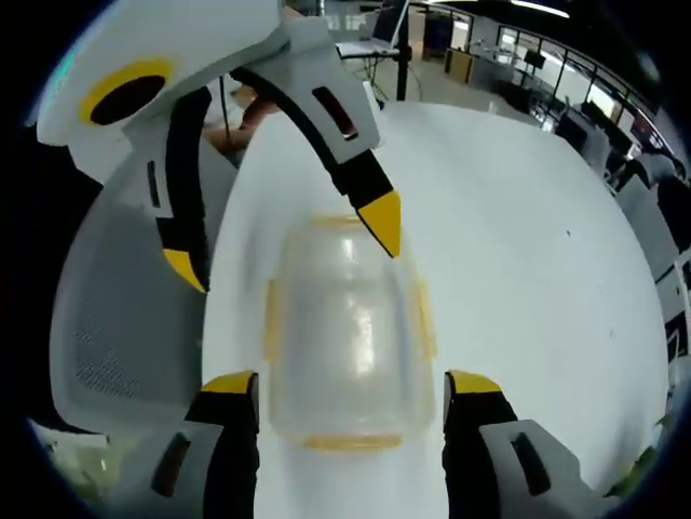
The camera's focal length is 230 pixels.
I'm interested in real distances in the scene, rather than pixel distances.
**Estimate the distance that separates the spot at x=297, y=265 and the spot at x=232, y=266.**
My estimate is 8.8 cm.

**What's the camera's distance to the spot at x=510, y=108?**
I'd estimate 250.5 cm.

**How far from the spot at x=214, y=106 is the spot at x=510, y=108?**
Best guess: 437.7 cm.

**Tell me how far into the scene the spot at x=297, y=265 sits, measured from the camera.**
I'd estimate 26.2 cm.

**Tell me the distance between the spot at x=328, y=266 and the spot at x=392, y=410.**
Looks like 16.9 cm.

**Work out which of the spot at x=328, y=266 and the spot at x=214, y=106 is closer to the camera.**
The spot at x=328, y=266 is in front.

